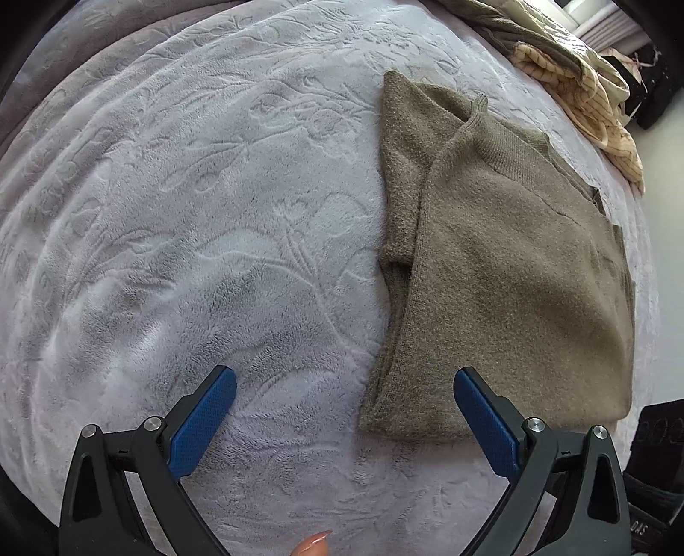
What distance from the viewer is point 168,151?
113 mm

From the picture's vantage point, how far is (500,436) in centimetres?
6.2

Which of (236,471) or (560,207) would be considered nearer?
(236,471)

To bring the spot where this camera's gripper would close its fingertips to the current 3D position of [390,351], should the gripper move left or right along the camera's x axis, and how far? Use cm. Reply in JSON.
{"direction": "right", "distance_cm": 2.3}

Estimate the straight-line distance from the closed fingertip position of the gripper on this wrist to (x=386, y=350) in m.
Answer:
0.02

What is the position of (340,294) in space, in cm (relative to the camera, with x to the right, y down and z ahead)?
(-0.2, 0.2, 12.8)

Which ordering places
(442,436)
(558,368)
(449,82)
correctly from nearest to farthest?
1. (442,436)
2. (558,368)
3. (449,82)

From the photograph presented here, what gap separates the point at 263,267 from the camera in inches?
4.70

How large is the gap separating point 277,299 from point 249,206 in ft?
0.16

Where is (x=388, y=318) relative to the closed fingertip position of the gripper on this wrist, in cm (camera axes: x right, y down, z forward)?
(2.3, -2.1, 0.4)

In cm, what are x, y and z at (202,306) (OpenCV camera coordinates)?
(-6.5, 0.7, 10.9)

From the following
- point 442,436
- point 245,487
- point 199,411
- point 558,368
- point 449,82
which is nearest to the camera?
point 199,411

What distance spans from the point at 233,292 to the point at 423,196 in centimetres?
11.6

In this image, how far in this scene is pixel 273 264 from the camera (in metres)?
0.12

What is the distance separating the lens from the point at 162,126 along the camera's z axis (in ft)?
0.36

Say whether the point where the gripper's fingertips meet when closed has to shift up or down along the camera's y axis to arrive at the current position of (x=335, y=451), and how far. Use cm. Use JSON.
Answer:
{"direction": "down", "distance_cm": 4.4}

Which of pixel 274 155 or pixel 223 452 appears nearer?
pixel 223 452

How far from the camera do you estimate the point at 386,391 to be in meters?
0.11

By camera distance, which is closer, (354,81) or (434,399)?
(434,399)

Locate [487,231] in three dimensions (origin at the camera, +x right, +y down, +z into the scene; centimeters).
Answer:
(9.3, -3.9, 15.0)

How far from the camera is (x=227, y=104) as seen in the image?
4.93 inches

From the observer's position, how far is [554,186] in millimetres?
191

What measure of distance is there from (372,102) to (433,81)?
0.09 meters

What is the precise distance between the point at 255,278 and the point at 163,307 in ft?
0.16

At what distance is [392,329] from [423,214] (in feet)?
0.22

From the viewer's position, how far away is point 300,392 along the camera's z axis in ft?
0.38

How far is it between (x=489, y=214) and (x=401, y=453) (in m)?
0.16
